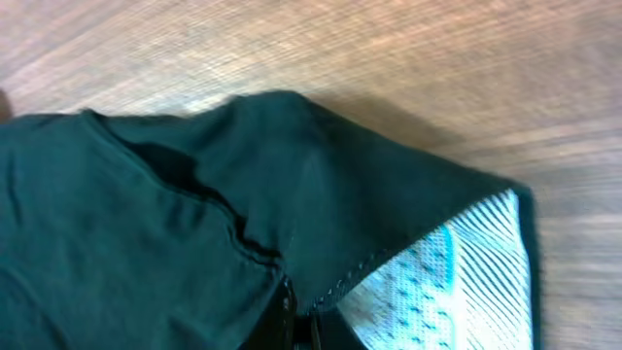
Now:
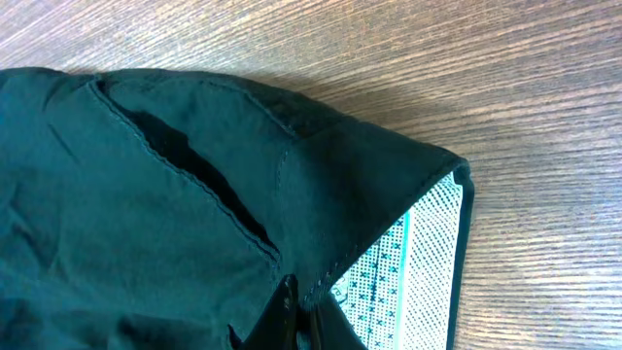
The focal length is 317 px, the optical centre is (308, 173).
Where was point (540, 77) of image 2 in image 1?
out of view
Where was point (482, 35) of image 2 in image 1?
out of view
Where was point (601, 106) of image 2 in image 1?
out of view
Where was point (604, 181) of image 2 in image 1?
out of view
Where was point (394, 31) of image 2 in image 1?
out of view
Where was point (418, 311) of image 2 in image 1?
out of view
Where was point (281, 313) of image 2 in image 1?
on the gripper
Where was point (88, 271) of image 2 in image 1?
out of view
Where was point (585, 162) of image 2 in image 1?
out of view
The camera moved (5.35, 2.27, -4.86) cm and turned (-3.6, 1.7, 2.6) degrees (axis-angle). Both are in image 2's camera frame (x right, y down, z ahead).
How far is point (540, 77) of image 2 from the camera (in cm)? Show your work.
Match in image 1: out of view, so can't triangulate
Depth by eye: about 11.3 cm
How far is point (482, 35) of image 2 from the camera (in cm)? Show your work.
Match in image 1: out of view, so can't triangulate
Depth by eye: about 12.0 cm
